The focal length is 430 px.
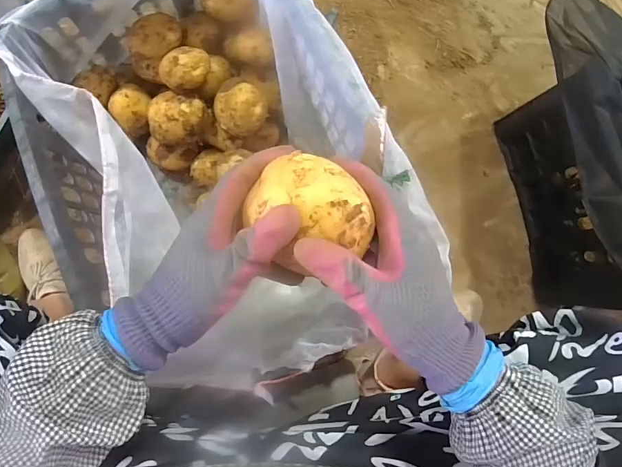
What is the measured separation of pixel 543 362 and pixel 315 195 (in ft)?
0.87

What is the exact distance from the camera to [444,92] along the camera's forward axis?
753mm

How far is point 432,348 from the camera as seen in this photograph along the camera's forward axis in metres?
0.26

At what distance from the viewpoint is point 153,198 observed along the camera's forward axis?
1.609ft

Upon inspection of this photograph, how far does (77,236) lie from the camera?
40.6 cm

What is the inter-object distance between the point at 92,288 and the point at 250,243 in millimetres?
238

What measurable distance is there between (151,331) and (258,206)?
0.10 m

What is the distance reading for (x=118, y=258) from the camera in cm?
40.3

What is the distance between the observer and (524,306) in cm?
70.4

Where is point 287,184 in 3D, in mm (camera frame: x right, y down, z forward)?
(-14, -30, 258)

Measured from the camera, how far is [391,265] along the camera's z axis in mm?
260

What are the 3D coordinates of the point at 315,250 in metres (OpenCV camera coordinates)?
(0.003, 0.010, 0.248)

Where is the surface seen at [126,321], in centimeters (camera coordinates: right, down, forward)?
(-11.2, 5.1, 23.8)

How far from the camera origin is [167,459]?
31.5cm

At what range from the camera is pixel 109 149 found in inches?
15.96
